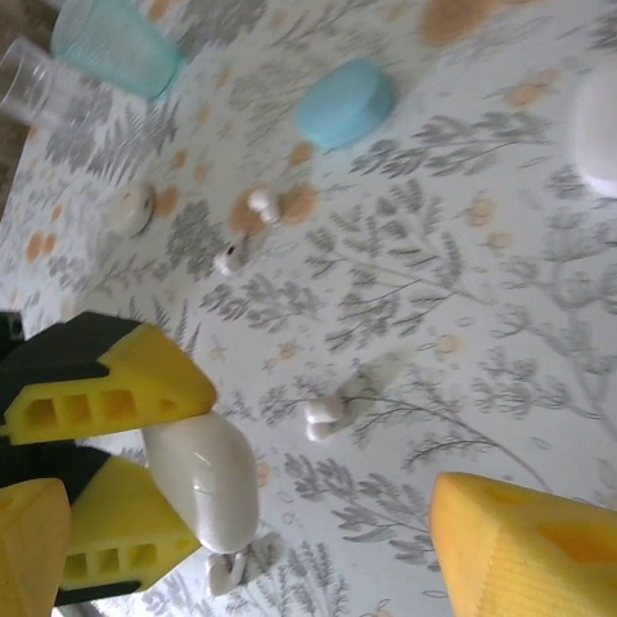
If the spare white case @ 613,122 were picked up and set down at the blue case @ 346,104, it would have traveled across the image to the left.
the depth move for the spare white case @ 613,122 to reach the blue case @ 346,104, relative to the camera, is farther
